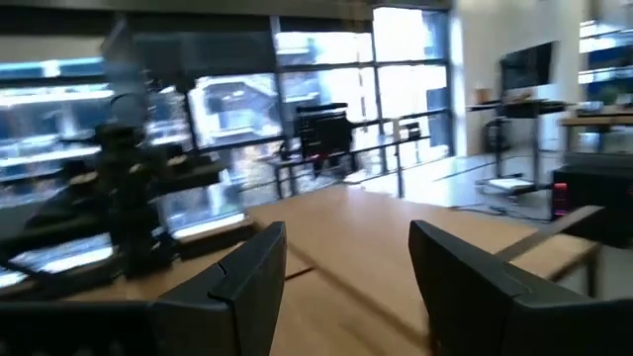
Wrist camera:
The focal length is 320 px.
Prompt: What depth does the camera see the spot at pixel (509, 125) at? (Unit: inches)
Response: Approximately 164.9in.

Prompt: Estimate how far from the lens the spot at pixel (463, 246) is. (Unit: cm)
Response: Roughly 8.3cm.

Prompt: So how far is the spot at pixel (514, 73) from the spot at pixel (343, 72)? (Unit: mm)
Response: Looks like 1817mm.

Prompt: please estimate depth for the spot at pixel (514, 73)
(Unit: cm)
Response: Its depth is about 273.5cm.

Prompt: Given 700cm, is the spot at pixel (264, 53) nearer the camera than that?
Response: yep

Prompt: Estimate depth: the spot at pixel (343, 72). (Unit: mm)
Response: It's roughly 3830mm from the lens.

